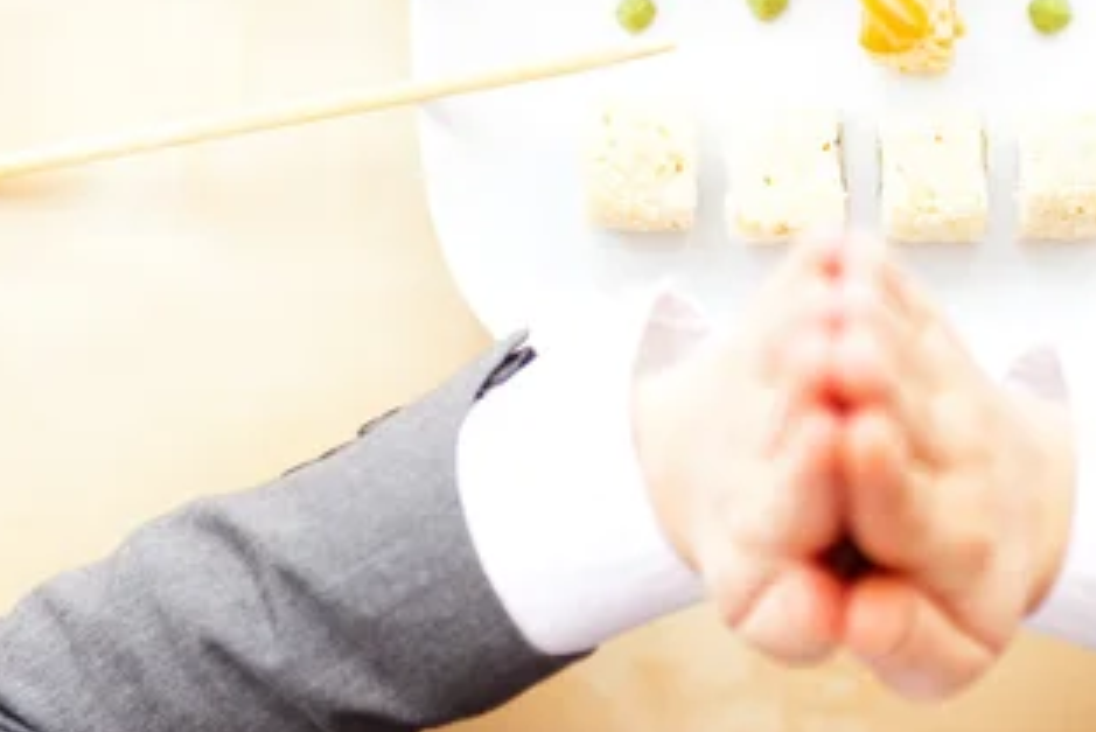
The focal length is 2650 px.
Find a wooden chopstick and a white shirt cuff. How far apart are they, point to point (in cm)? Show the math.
Wooden chopstick: at (260, 120), depth ~ 73.5 cm
White shirt cuff: at (576, 481), depth ~ 63.5 cm
Gap across the image ~ 13.1 cm
Depth gap = 73.5 - 63.5 = 10.0 cm
Distance = sqrt(gap across the image**2 + depth gap**2) = sqrt(13.1**2 + 10.0**2) = 16.5 cm
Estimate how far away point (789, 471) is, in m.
0.545
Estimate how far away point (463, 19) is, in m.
0.743
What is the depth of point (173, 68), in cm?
76.2
